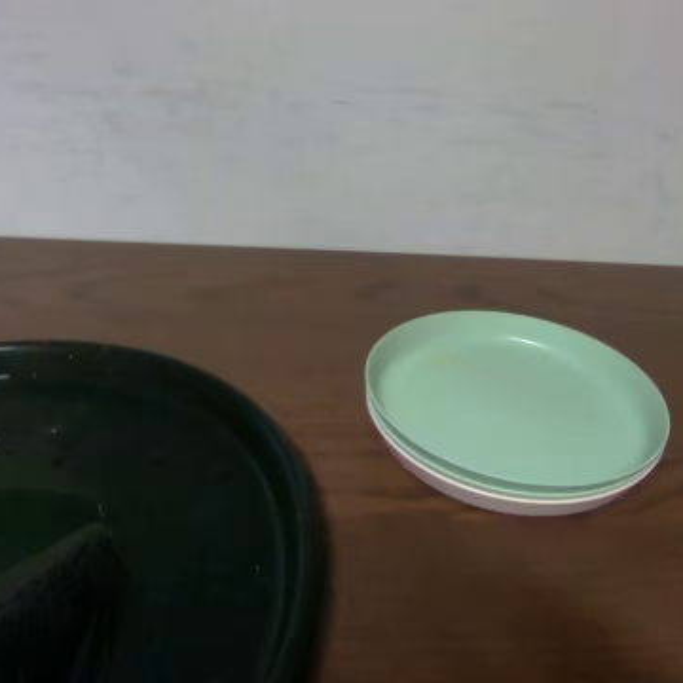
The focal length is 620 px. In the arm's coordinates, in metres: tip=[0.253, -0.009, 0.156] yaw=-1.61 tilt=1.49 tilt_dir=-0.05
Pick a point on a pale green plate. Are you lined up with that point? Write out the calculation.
Pale green plate: pixel (518, 401)
Spot straight below the gripper: below the image
Error right in the image ≈ 0.080 m
Error up in the image ≈ 0.265 m
Image right, in the arm's axes = (cos(yaw), sin(yaw)) = (cos(-1.61), sin(-1.61)) = (-0.039, -0.999)
Image up, in the arm's axes = (-sin(yaw), cos(yaw)) = (0.999, -0.039)
Move = error right × image right + error up × image up = 0.080 × (-0.039, -0.999) + 0.265 × (0.999, -0.039) = (0.262, -0.090) m
New position = tip + move = (0.253, -0.009) + (0.262, -0.090) = (0.515, -0.099) m
Length of the move = √(0.262² + (-0.090)²) = 0.277 m
Lined up (within 0.02 m)? 0.277 ≥ 0.02, so no
